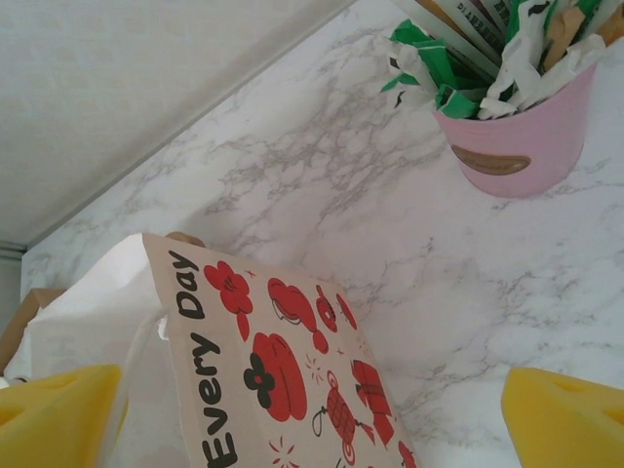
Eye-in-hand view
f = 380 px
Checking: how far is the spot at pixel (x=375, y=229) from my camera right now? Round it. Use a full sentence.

The spot at pixel (x=375, y=229) has a depth from the camera of 0.42 metres.

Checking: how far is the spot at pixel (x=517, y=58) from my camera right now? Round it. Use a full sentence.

The spot at pixel (x=517, y=58) has a depth from the camera of 0.18 metres.

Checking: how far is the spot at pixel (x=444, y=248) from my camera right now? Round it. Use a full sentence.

The spot at pixel (x=444, y=248) has a depth from the camera of 0.38 metres.

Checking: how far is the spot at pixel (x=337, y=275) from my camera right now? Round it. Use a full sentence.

The spot at pixel (x=337, y=275) has a depth from the camera of 0.44 metres.

